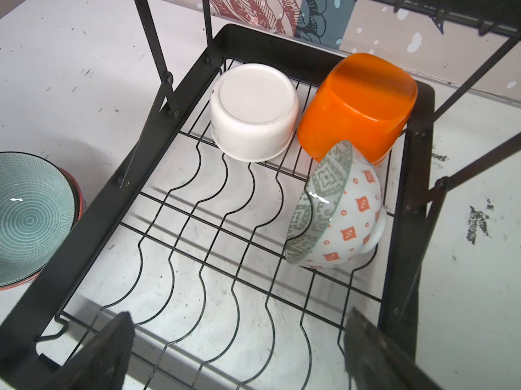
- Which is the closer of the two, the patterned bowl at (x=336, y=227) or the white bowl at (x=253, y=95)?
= patterned bowl
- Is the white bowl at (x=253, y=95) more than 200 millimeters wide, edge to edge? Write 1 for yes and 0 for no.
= 0
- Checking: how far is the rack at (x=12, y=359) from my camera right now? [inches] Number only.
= 7.3
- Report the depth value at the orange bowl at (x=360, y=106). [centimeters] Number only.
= 23.1
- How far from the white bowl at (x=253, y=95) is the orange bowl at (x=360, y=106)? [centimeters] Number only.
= 11.0
